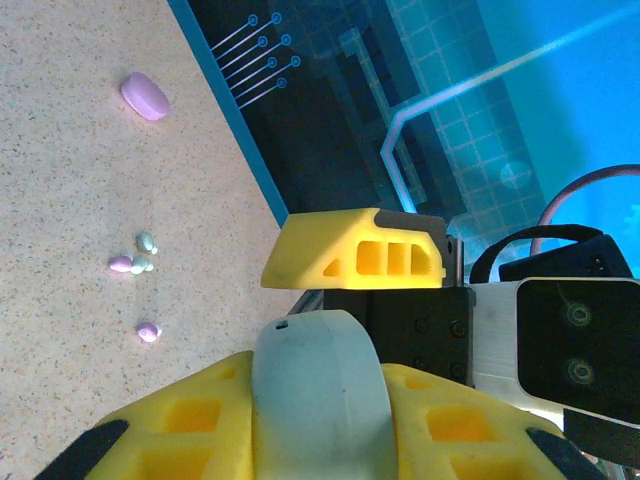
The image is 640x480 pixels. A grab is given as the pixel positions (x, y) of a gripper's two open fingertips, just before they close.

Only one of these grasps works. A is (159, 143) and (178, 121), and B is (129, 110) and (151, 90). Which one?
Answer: B

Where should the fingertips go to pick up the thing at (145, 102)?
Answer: [[120, 75], [160, 124]]

